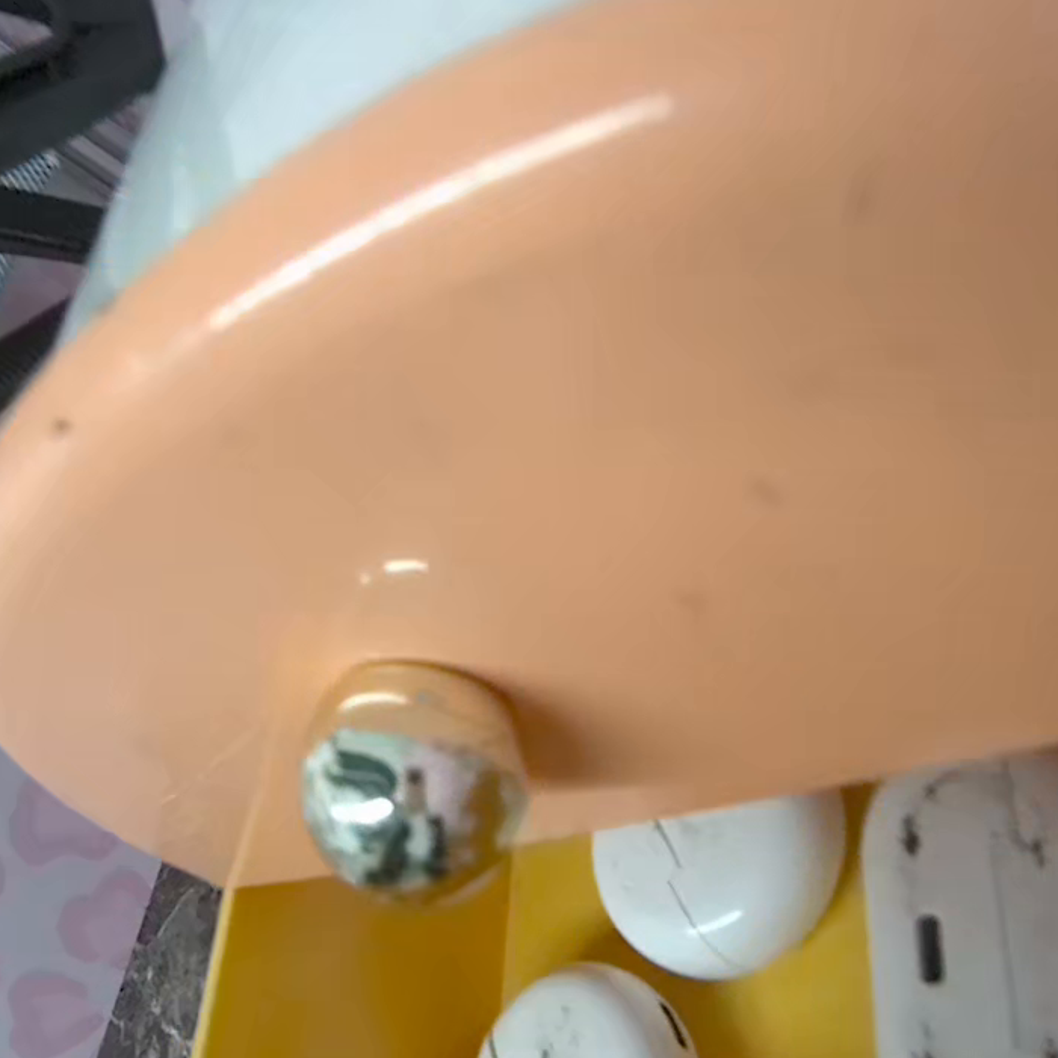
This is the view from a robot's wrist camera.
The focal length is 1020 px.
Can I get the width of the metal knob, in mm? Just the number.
20
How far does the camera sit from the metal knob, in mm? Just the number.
88
